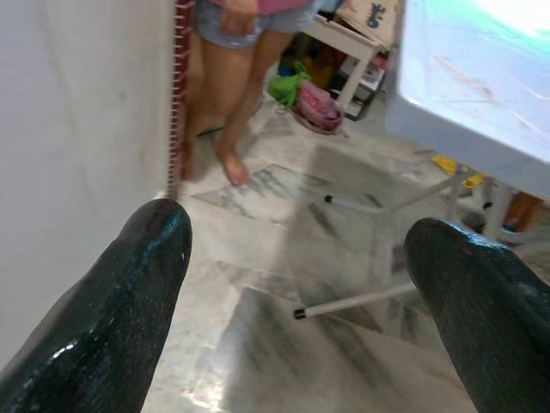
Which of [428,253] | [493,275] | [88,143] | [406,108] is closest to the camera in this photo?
[493,275]

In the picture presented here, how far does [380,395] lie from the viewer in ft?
2.889

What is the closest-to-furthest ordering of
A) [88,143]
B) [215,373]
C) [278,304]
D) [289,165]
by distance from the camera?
[88,143] < [215,373] < [278,304] < [289,165]

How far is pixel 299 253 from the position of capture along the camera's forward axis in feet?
3.583

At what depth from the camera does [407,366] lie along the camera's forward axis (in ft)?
3.120

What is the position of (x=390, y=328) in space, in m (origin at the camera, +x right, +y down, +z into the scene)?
(0.330, 0.352, 1.011)

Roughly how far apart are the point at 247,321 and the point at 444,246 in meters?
0.879

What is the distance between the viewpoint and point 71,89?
20.07 inches

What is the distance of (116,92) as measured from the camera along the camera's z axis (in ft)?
2.013

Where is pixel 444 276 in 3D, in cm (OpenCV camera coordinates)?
(4.1, 1.7, 8.5)

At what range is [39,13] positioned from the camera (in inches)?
16.24

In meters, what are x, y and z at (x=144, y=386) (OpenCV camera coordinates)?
(-0.028, 0.039, 0.075)

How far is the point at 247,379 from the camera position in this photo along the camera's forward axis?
2.719 feet

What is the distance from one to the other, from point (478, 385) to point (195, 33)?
873 millimetres

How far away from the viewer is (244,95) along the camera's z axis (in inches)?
42.19

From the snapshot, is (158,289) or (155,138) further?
(155,138)

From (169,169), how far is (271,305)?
45.8cm

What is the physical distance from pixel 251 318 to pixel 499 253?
896 millimetres

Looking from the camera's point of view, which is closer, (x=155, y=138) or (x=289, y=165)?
(x=155, y=138)

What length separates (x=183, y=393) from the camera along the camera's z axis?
777mm

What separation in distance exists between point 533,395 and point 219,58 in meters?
0.888

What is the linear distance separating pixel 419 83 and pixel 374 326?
77.7 cm
